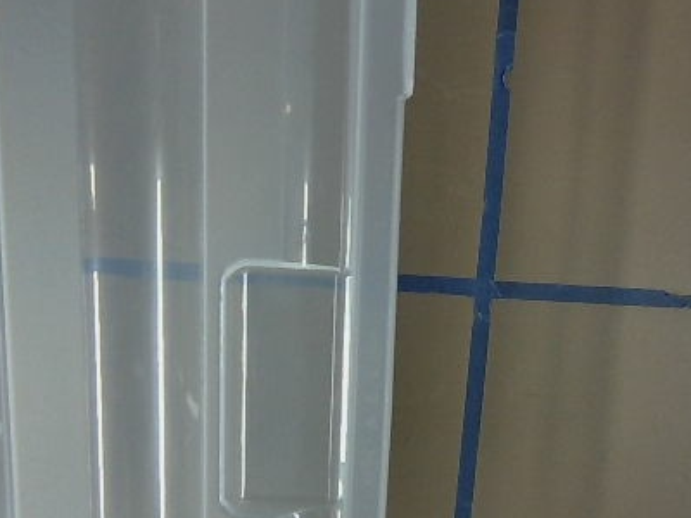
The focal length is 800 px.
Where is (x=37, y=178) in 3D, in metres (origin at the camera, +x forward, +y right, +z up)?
(0.434, -0.160, 0.042)

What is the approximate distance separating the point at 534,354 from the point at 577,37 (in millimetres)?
175

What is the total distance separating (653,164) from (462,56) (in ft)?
0.40

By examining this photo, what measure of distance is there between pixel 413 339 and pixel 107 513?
0.20m

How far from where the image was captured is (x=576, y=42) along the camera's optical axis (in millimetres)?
420

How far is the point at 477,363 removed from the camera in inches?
17.73

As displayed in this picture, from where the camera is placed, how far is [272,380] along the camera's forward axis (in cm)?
45.3

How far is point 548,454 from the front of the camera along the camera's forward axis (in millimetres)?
460

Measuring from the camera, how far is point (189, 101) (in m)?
0.43

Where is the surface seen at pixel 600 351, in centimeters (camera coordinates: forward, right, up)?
(44.8, 14.5, -5.3)

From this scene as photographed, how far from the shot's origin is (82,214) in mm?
437

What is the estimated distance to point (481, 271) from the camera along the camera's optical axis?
441 mm

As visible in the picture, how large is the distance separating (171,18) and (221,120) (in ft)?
0.18

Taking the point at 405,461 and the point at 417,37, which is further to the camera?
the point at 405,461

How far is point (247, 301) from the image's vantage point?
1.460 feet

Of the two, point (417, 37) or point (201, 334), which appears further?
point (201, 334)

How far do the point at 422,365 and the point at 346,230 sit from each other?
0.09 metres

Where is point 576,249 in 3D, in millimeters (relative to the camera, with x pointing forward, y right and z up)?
(439, 128, 5)

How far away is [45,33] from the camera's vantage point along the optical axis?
422 millimetres

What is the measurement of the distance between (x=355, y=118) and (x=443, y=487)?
0.22 m
